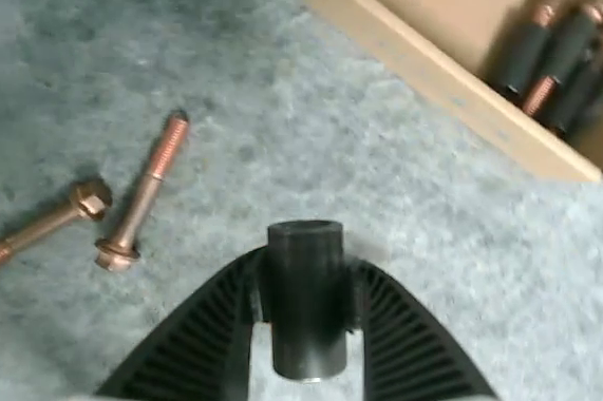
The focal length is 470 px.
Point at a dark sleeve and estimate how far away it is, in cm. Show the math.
Location: (304, 318)
Endpoints: (262, 300), (347, 300)
Size in the image = 347 - 262 = 85 px
Real size ≈ 2.0 cm
Distance from the camera = focal length × real size / size in the image = 470 × 2.0 / 85 = 11.1 cm
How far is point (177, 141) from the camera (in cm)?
22.0
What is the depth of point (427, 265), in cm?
24.6
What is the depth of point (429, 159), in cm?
24.2
